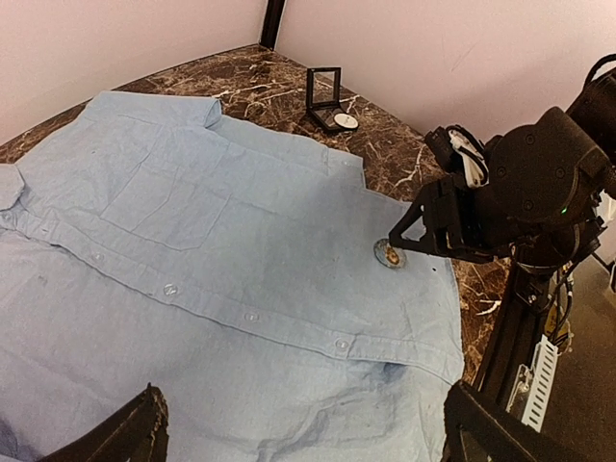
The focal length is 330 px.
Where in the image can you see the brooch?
(390, 254)

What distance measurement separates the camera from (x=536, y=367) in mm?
333

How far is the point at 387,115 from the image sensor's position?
618 mm

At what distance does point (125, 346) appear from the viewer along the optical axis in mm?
256

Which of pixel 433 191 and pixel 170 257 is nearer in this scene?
pixel 433 191

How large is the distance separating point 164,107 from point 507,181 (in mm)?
431

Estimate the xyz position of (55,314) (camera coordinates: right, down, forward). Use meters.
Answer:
(-0.235, 0.078, 0.249)

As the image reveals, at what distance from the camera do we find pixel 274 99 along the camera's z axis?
56.0 cm

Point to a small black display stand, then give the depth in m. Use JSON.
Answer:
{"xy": [324, 91], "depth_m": 0.595}

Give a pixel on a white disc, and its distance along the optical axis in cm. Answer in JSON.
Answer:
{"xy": [346, 121], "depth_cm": 54.3}

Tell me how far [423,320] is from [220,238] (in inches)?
9.27

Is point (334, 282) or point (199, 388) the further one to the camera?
point (334, 282)

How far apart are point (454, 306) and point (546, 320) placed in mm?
186

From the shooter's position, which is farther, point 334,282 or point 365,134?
point 365,134

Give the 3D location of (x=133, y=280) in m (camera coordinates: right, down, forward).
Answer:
(-0.165, 0.047, 0.296)

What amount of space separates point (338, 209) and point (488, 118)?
1.360 feet

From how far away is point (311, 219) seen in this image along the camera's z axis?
39.5 centimetres

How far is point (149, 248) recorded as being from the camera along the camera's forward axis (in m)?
0.32

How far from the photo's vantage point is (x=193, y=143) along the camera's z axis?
1.379 ft

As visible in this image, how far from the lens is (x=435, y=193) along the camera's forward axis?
0.27 meters
